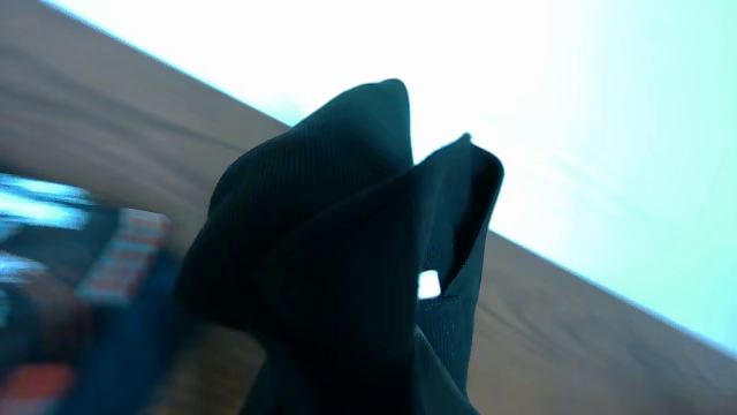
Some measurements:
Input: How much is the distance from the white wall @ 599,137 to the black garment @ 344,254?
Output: 39.3 centimetres
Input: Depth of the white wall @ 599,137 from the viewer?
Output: 38.5 centimetres
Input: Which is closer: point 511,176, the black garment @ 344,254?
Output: the black garment @ 344,254
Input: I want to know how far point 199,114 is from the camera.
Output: 39.4 centimetres
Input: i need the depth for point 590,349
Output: 51.3 centimetres
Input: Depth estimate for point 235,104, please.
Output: 42.7 centimetres
